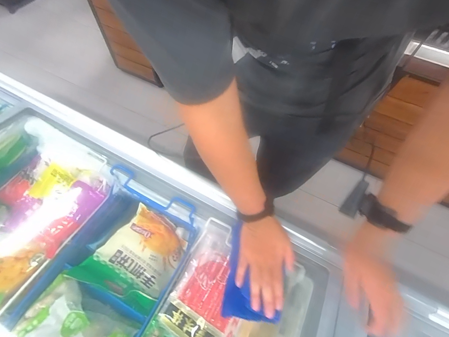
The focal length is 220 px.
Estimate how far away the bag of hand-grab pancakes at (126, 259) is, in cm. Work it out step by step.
Edges: (155, 210), (108, 291)
Actual size ~ 26.5 cm
Apparent size = sqrt((155 - 108)**2 + (291 - 210)**2) = 94 px
Distance = focal length * actual size / apparent size = 220 * 26.5 / 94 = 62.0 cm
